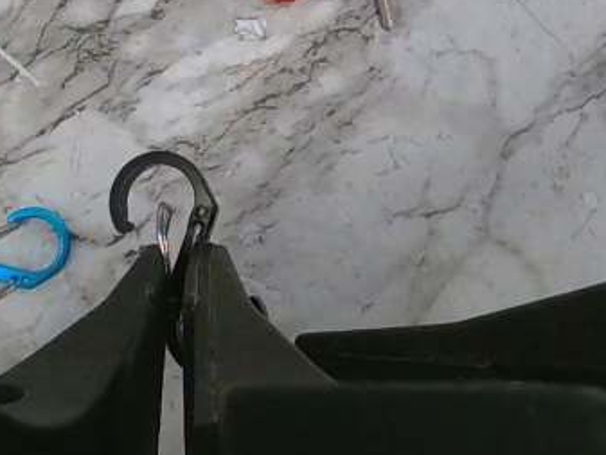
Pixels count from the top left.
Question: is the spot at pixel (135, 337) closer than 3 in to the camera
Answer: No

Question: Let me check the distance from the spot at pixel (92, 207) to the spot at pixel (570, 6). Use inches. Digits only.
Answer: 7.6

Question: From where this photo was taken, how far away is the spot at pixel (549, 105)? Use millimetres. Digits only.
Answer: 269

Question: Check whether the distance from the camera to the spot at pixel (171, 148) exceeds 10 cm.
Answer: Yes

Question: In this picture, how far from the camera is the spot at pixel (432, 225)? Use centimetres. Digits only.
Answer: 25.2

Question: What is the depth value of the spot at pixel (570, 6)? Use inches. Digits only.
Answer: 10.7

